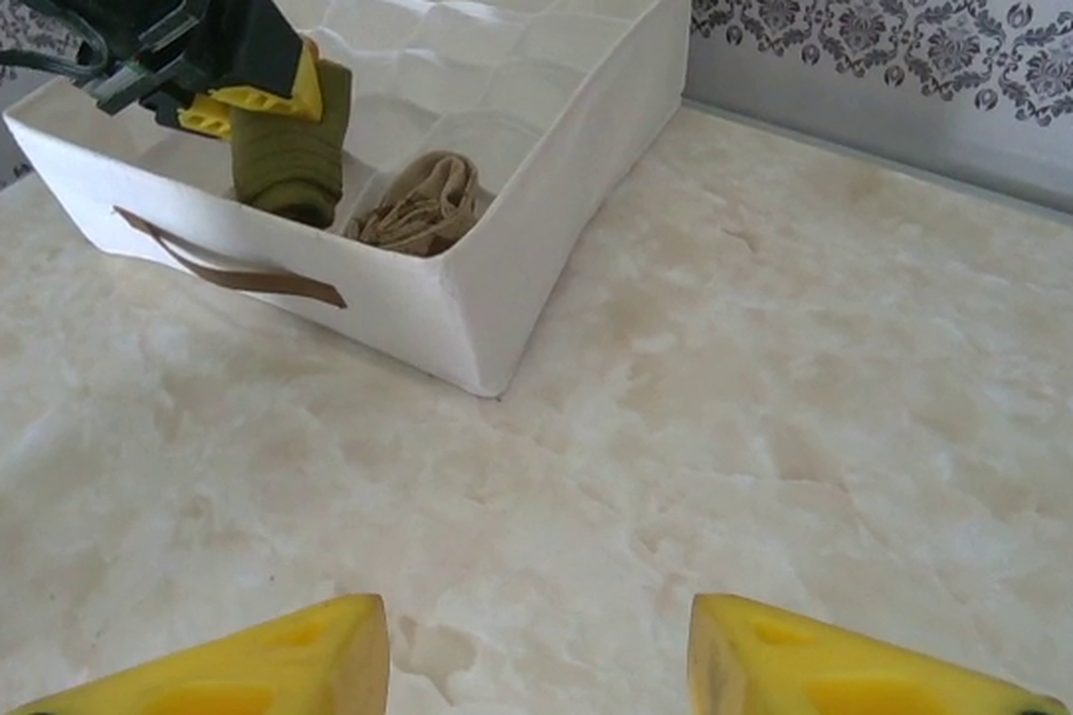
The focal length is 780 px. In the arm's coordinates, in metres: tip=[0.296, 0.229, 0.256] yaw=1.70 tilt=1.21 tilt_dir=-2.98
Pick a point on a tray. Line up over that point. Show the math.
Tray: pixel (573, 193)
Spot straight below the gripper: below the image
Error right in the image ≈ 0.009 m
Error up in the image ≈ 0.328 m
Image right, in the arm's axes = (cos(yaw), sin(yaw)) = (cos(1.70), sin(1.70)) = (-0.129, 0.992)
Image up, in the arm's axes = (-sin(yaw), cos(yaw)) = (-0.992, -0.129)
Move = error right × image right + error up × image up = 0.009 × (-0.129, 0.992) + 0.328 × (-0.992, -0.129) = (-0.327, -0.033) m
Goal = tip + move = (0.296, 0.229) + (-0.327, -0.033) = (-0.031, 0.196) m
Length of the move = √((-0.327)² + (-0.033)²) = 0.329 m
Lined up before moving (within 0.02 m)? 0.329 ≥ 0.02, so no
